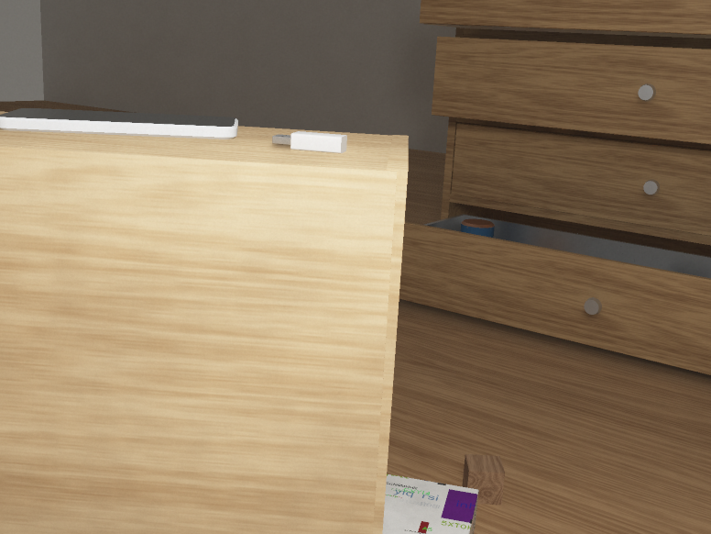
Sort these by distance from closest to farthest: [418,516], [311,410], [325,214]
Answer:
1. [325,214]
2. [311,410]
3. [418,516]

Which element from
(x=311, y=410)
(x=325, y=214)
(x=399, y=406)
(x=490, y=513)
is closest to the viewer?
(x=325, y=214)

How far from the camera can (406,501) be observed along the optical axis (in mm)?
827

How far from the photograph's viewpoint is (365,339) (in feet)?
1.539

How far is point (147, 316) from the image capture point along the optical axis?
0.474 metres

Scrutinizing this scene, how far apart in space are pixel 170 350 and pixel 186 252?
5.8 cm

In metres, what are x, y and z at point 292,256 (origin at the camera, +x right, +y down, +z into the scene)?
(-0.034, -0.006, 0.460)

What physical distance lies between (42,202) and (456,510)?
1.703ft

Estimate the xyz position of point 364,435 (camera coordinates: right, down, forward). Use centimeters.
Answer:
(0.5, 9.6, 48.4)

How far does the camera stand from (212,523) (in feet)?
1.653

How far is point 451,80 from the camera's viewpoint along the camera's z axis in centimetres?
157.9

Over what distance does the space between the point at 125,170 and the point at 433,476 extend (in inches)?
24.64

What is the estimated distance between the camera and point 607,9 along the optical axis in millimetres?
1327

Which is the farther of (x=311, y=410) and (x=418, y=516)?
(x=418, y=516)

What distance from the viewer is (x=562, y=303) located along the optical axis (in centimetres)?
139.2

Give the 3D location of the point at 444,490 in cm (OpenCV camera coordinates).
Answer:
(9.0, 22.4, 85.1)

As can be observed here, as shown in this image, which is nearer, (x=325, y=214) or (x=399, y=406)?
(x=325, y=214)

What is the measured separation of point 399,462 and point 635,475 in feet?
0.907

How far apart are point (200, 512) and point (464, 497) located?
1.313 feet

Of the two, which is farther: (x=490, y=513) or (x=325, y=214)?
(x=490, y=513)

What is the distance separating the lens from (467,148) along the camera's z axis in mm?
1703

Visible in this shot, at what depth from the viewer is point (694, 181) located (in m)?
1.466

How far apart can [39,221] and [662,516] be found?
73.2 centimetres
